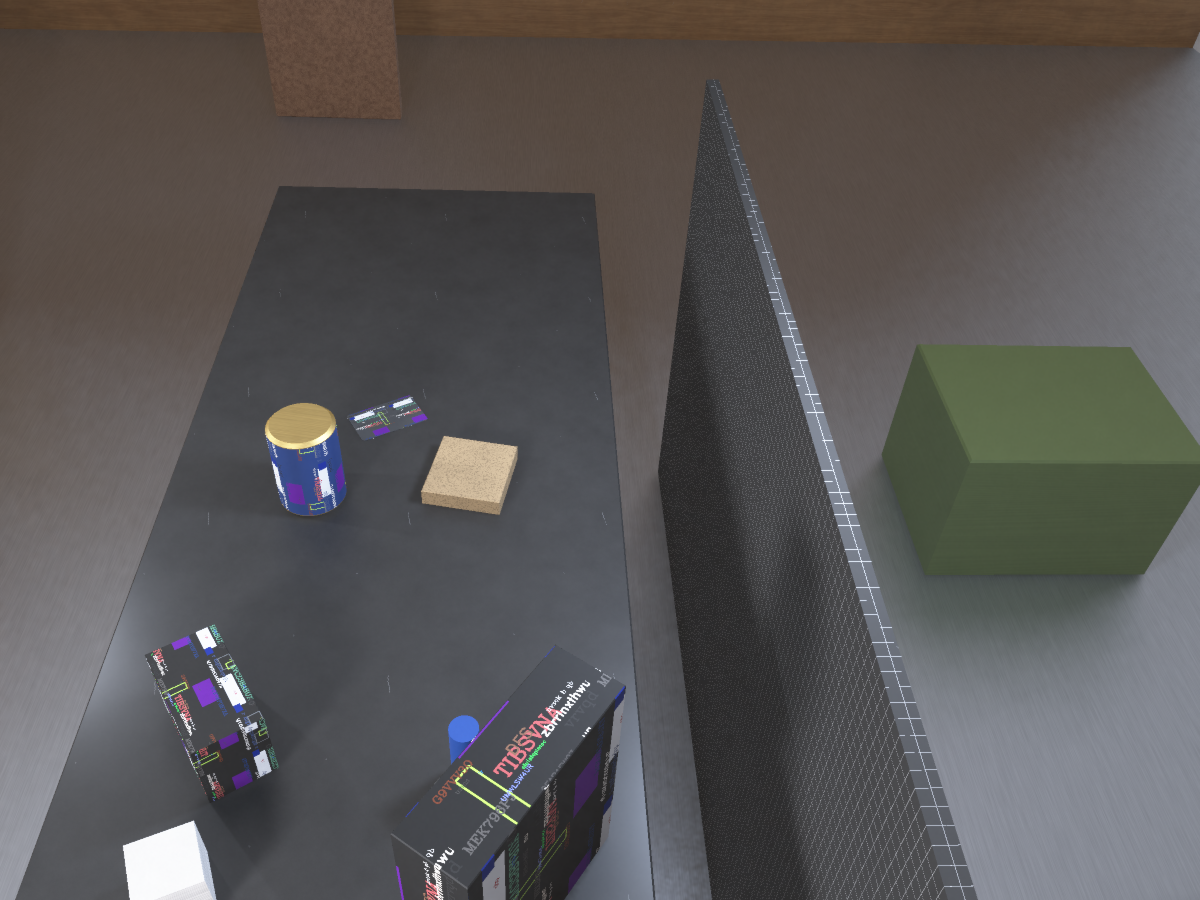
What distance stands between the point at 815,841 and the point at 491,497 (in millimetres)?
492

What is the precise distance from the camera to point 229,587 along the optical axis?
1.079 meters

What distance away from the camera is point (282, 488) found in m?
1.135

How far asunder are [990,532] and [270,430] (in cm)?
138.2

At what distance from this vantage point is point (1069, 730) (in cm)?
177.4

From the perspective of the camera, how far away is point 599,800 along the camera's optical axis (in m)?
0.818

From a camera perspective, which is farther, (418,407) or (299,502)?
(418,407)

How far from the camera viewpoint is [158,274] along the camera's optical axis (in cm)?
263.8

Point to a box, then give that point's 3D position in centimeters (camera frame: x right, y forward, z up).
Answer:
[521, 794], at (-5.2, 67.8, -22.6)

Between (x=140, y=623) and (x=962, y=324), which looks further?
(x=962, y=324)

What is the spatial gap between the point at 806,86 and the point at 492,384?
2806 mm

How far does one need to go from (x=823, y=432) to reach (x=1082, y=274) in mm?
2220

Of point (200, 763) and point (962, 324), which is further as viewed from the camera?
point (962, 324)

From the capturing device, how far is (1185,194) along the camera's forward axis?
3250mm

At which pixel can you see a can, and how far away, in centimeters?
[306, 459], 109.7 centimeters

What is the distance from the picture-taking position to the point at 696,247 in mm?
1705

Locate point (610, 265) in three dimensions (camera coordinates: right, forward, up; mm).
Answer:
(28, 2778, 496)

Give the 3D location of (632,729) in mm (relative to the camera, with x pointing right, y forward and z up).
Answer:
(31, 979, -265)

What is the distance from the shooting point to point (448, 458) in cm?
120.9
